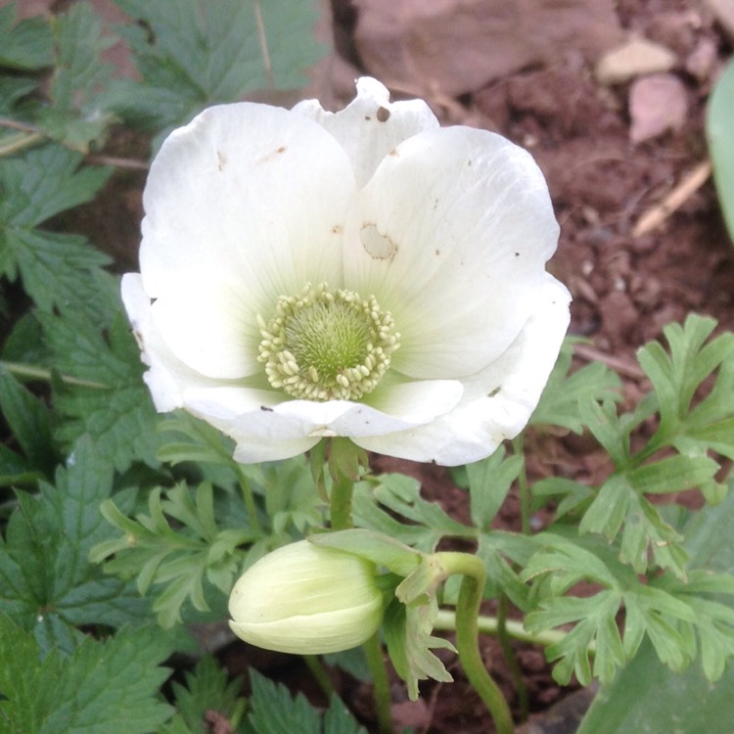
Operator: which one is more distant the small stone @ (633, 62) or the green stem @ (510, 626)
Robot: It's the small stone.
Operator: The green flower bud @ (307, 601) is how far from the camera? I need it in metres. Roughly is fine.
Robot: Close to 0.19 metres.
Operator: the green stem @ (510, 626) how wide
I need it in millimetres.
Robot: Just about 3 millimetres.
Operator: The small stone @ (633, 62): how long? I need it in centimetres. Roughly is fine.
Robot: I make the small stone @ (633, 62) about 2 centimetres.
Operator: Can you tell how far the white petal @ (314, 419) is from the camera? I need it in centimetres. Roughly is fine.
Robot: Estimated at 18 centimetres.
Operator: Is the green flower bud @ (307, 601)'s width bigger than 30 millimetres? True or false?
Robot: False
